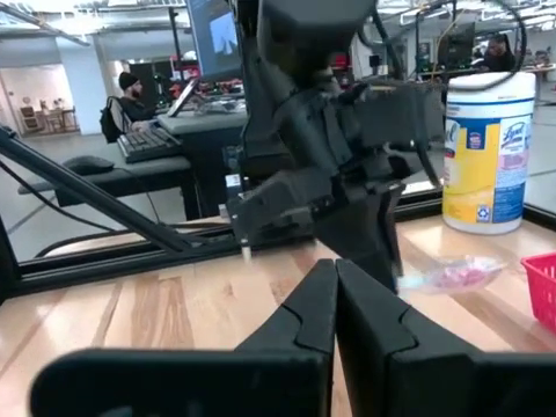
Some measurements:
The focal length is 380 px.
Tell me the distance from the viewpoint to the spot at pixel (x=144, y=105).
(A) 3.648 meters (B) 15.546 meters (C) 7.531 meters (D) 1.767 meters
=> A
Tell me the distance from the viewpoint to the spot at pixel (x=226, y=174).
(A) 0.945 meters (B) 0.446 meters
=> A
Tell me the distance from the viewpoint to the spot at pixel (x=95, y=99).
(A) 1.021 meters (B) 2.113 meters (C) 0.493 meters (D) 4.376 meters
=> D
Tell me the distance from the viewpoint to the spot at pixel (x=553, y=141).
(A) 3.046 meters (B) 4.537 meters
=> B
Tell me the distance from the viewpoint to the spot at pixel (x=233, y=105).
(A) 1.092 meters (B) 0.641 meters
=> A
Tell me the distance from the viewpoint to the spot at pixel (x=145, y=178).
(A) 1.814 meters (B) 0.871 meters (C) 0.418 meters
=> B
